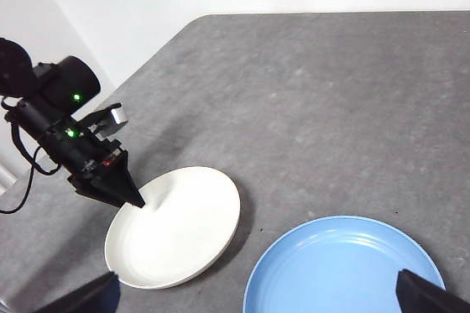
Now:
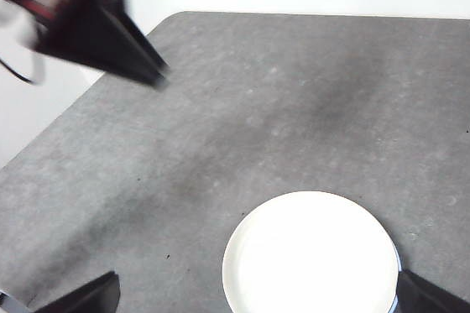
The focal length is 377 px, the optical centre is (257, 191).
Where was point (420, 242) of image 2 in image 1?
[469, 268]
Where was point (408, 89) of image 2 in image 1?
[451, 89]
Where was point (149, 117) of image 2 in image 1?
[168, 123]
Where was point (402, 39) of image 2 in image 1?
[443, 34]
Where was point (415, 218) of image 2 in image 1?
[462, 239]
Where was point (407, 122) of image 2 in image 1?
[451, 126]
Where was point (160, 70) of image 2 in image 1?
moved
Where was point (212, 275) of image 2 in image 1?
[225, 299]
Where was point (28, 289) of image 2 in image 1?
[33, 306]
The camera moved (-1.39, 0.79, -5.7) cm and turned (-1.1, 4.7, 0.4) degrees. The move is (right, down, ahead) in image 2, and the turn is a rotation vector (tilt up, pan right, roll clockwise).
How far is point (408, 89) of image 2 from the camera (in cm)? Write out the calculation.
Same point in image 1: (451, 89)
Lens distortion: small
With the camera's turn undone = (451, 89) rotated by (1.1, -4.7, -0.4) degrees = (414, 84)
Parallax in x = 414 - 408 = 6 px, too small to triangulate
Estimated depth ≈ 61.9 cm
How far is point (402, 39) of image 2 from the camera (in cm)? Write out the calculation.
Same point in image 1: (443, 34)
Lens distortion: small
With the camera's turn undone = (443, 34) rotated by (1.1, -4.7, -0.4) degrees = (406, 30)
Parallax in y = 30 - 39 = -9 px, too small to triangulate
Estimated depth ≈ 70.4 cm
